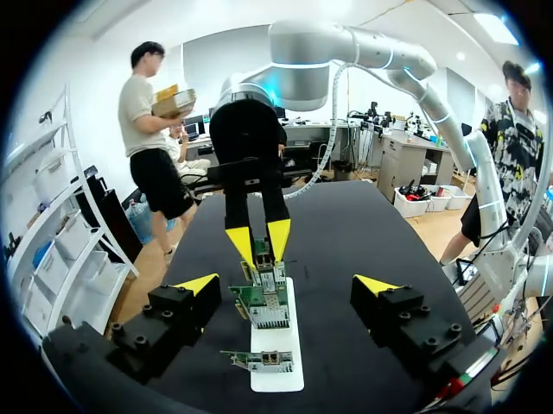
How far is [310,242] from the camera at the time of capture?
0.45 m

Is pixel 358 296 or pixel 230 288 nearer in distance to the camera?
pixel 358 296

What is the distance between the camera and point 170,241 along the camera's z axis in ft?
5.16

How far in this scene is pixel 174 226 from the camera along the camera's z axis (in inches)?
69.73

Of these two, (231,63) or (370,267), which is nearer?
(370,267)

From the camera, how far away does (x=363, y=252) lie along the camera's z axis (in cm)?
40.2

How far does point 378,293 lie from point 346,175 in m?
2.59

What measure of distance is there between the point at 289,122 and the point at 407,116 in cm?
216.5

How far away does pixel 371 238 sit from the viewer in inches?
17.25

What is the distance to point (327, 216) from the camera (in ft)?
1.74

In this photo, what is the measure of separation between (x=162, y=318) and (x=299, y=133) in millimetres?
2964

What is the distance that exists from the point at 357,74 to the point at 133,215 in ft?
11.87

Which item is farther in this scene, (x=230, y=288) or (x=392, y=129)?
(x=392, y=129)

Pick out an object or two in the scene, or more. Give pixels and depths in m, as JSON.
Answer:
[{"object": "boards", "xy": [260, 302], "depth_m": 0.198}]

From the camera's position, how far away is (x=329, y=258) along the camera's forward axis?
1.317 feet

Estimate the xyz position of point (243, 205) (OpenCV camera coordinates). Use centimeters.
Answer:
(-4.4, -0.6, 18.9)

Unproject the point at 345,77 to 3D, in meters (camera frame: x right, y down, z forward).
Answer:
(0.967, -2.146, 2.207)

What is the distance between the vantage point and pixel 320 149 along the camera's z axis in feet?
6.84
